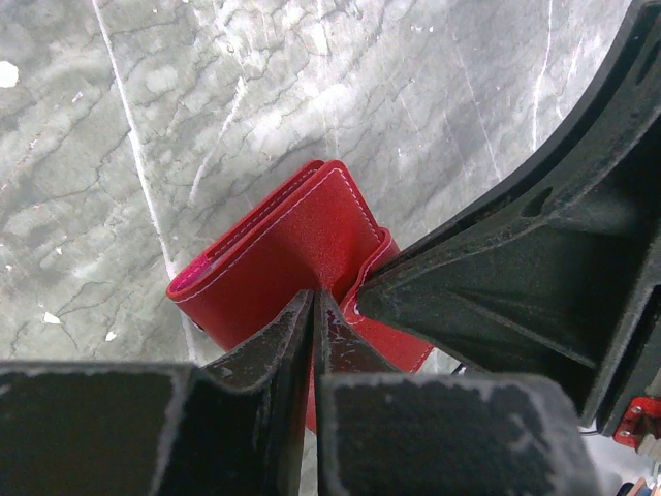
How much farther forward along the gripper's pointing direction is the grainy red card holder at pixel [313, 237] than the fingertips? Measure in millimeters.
16 mm

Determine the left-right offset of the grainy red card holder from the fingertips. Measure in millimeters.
7 mm to the left

